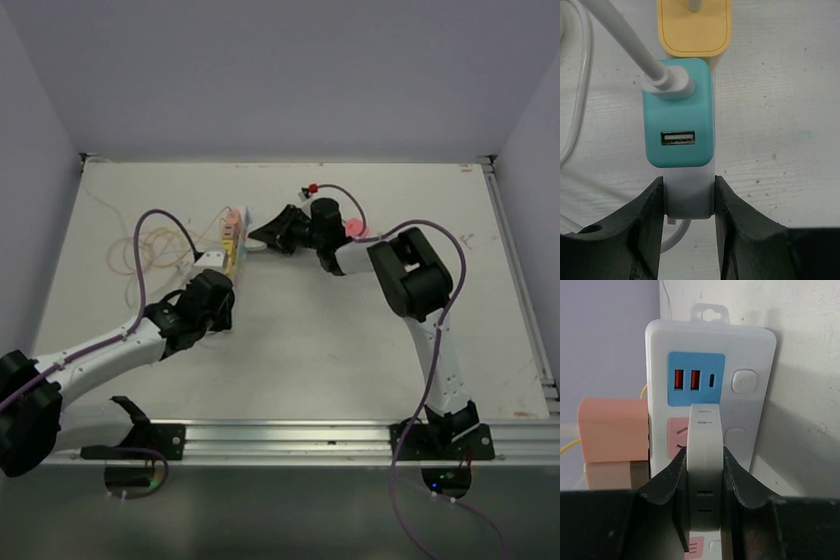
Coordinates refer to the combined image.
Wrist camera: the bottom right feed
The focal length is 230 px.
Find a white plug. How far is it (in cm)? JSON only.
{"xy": [706, 446], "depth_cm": 11.2}
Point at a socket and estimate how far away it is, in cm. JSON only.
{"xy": [749, 356], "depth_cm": 14.2}
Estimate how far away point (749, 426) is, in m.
0.168
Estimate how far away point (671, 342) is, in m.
0.129
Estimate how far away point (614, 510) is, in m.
0.033
